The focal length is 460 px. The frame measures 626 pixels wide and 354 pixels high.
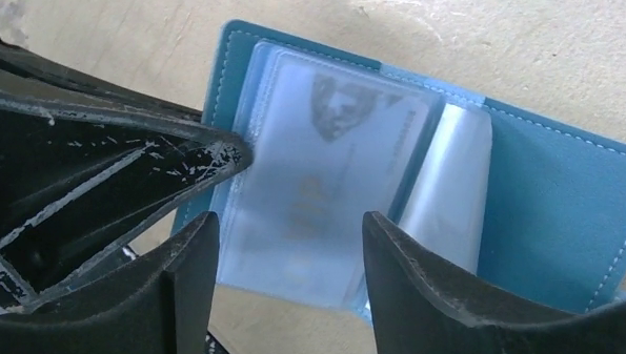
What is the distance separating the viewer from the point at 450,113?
6.19 inches

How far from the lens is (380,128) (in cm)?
15.9

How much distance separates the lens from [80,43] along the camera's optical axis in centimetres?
28.6

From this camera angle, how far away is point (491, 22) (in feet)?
0.52

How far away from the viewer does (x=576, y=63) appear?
148 millimetres

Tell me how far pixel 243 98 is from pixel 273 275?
71 mm

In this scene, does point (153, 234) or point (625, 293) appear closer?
point (625, 293)

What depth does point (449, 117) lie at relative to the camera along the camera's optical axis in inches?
6.20

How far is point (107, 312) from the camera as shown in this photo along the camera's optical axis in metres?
0.07

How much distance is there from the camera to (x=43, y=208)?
13.0 cm

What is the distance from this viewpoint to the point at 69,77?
0.443 feet

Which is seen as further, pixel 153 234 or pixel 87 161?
pixel 153 234

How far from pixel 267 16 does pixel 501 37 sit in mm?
102

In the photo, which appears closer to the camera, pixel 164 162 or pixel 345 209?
pixel 164 162

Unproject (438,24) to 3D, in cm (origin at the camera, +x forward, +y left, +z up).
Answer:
(16.9, -4.6, 5.6)

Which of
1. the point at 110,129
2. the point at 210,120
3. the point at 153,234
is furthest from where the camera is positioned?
the point at 153,234

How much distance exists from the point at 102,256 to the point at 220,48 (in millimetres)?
76

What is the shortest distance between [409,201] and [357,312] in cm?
5.6

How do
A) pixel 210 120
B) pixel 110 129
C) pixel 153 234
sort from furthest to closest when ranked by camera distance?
pixel 153 234, pixel 210 120, pixel 110 129

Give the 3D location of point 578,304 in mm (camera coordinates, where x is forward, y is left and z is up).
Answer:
(152, -87, -42)

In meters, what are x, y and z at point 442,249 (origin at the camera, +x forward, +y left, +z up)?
(0.159, -0.044, -0.025)

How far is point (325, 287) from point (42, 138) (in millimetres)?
114

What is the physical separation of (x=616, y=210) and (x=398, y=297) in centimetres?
8.5
